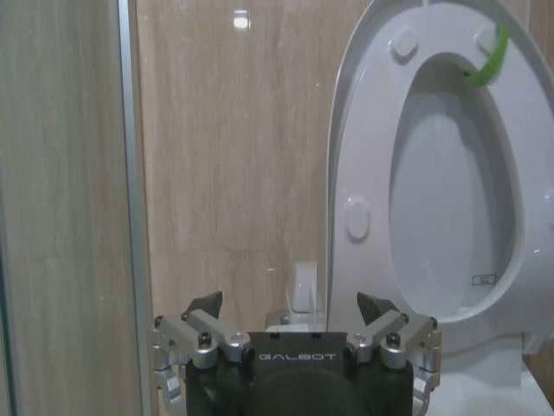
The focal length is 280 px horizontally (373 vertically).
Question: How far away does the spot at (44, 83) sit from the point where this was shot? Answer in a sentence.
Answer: The spot at (44, 83) appears at a camera distance of 0.686 m.

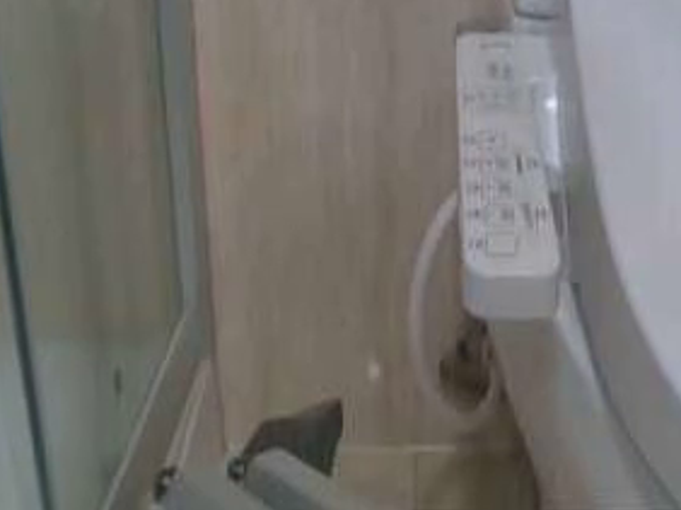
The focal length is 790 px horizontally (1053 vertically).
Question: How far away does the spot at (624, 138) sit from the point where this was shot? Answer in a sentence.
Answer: The spot at (624, 138) appears at a camera distance of 0.540 m.

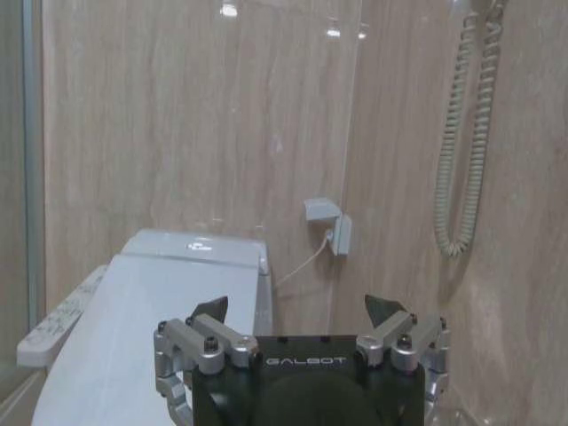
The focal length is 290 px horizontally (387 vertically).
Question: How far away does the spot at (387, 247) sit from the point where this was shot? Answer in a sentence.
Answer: The spot at (387, 247) appears at a camera distance of 0.698 m.

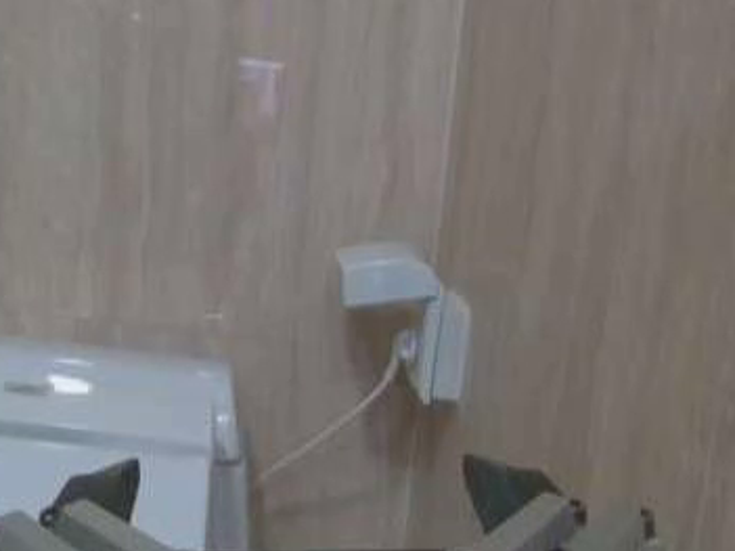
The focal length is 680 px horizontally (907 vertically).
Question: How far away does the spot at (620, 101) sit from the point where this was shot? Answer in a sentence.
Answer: The spot at (620, 101) appears at a camera distance of 0.582 m.

